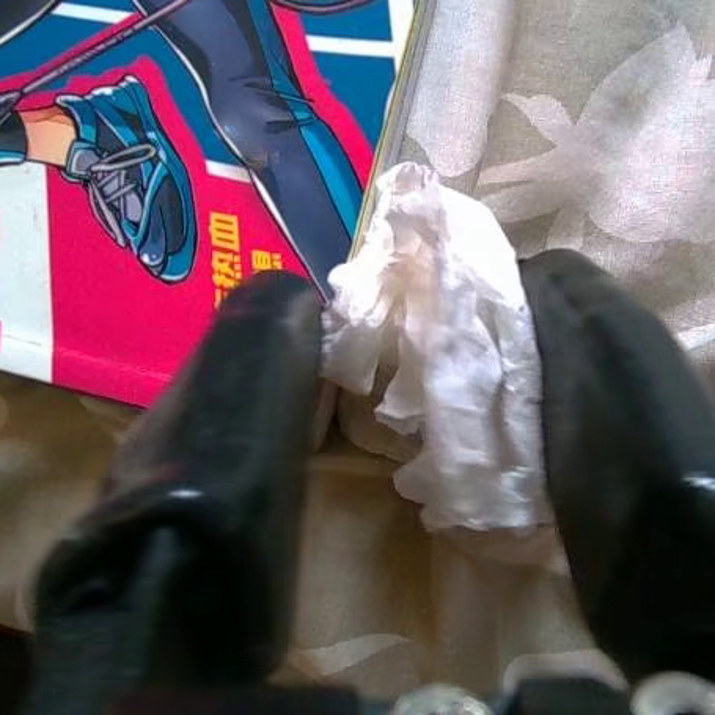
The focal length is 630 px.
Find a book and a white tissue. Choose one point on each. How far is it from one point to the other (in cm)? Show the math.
Book: pixel (195, 157), depth ≈ 10.0 cm
White tissue: pixel (429, 313), depth ≈ 8.5 cm
Gap across the image ≈ 4.6 cm
Depth gap = 10.0 − 8.5 = 1.5 cm
Distance = √(gap across the image² + depth gap²) = √(4.6² + 1.5²) = 4.8 cm
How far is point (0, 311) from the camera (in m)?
0.102
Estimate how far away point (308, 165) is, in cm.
9.8
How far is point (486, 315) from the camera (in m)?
0.086
